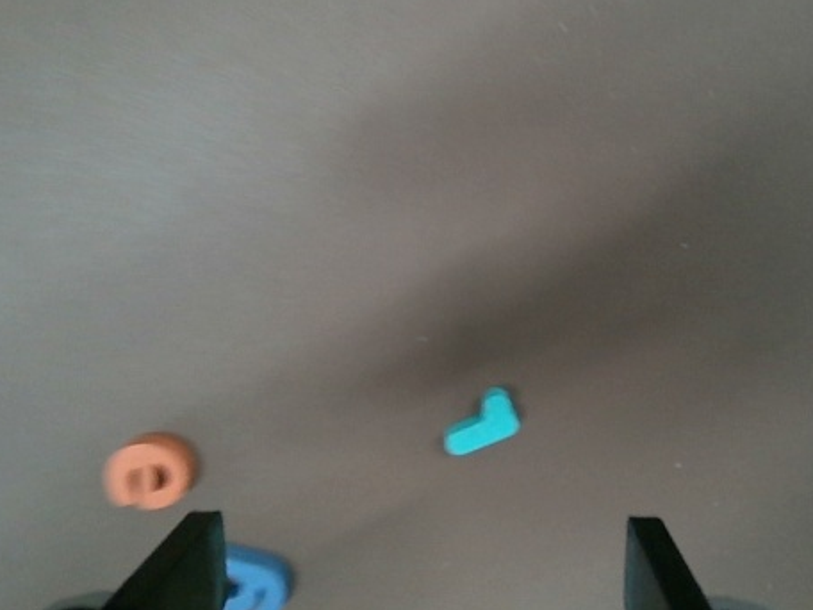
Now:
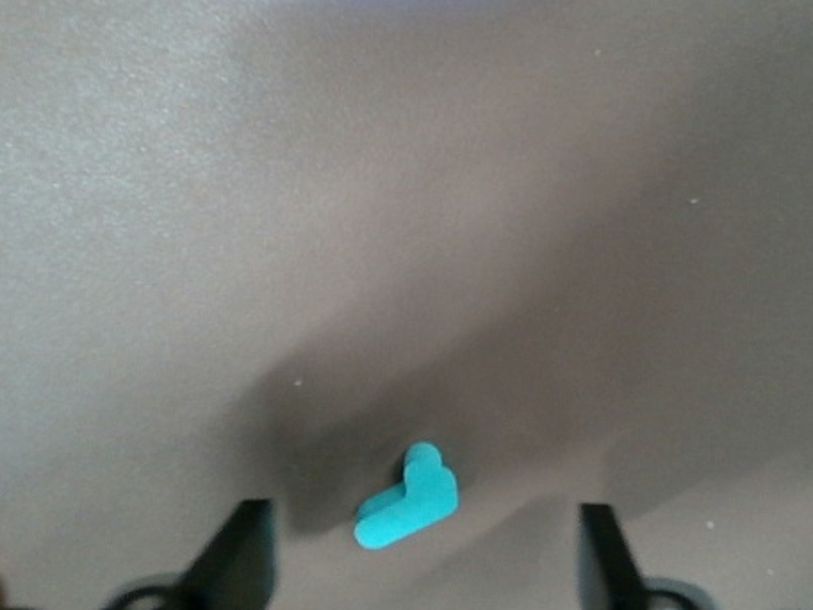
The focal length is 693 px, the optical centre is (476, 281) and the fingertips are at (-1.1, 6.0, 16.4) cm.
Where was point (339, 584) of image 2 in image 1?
[433, 479]
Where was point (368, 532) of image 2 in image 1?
[454, 444]
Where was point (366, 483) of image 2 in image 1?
[454, 410]
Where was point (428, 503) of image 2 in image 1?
[499, 425]
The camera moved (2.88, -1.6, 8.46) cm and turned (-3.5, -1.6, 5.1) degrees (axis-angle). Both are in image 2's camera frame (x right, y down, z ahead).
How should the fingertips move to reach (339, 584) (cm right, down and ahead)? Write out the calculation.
Same point in image 1: (433, 479)
Lens distortion: small
With the camera's turn undone = (433, 479) rotated by (3.5, 1.6, -5.1) degrees = (468, 436)
Parallax in y = 436 - 584 = -148 px
Pixels from centre = 436 - 281 = 155 px
Depth = (focal length * move down - pixels from centre * move ahead) / parallax = (693 * (-1.6) - 155 * 8.46) / (-148) = (-1108.8 - 1311.3) / (-148) = -2420.1 / (-148) = 16.4 cm
Right of the camera = (x - centre x) * depth / focal length = (339 - 476) * 16.4 / 693 = -3.2 cm
Down from the camera = (y - centre y) * depth / focal length = (584 - 281) * 16.4 / 693 = 7.2 cm
Offset = (right, down, depth) - fingertips = (-3.2, 7.2, 16.4) - (-1.1, 6.0, 16.4) = (-2.1, 1.2, 0.0) cm
Between the fingers? maybe
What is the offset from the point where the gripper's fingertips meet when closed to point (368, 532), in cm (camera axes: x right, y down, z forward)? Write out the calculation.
Same point in image 1: (454, 444)
Lens distortion: small
With the camera's turn undone = (454, 444) rotated by (3.5, 1.6, -5.1) degrees = (486, 400)
Parallax in y = 400 - 532 = -132 px
Pixels from centre = 400 - 281 = 119 px
Depth = (focal length * move down - pixels from centre * move ahead) / parallax = (693 * (-1.6) - 119 * 8.46) / (-132) = (-1108.8 - 1006.74) / (-132) = -2115.54 / (-132) = 16.0 cm
Right of the camera = (x - centre x) * depth / focal length = (368 - 476) * 16.0 / 693 = -2.5 cm
Down from the camera = (y - centre y) * depth / focal length = (532 - 281) * 16.0 / 693 = 5.8 cm
Offset = (right, down, depth) - fingertips = (-2.5, 5.8, 16.0) - (-1.1, 6.0, 16.4) = (-1.4, -0.2, -0.4) cm
Between the fingers? yes
